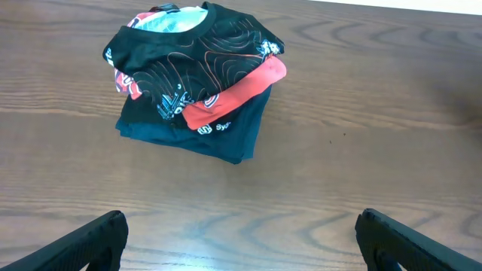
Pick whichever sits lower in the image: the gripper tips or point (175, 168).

the gripper tips

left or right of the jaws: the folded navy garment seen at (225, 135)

left

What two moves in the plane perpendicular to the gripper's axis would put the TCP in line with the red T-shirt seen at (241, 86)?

0.3 centimeters to the left / 3.6 centimeters down

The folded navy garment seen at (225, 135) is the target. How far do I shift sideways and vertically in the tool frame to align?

3.0 centimeters to the left / 11.8 centimeters down

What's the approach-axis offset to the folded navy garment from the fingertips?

~31.7 centimeters

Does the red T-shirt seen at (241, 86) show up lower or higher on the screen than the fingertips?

higher

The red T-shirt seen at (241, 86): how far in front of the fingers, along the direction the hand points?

~34.4 centimeters

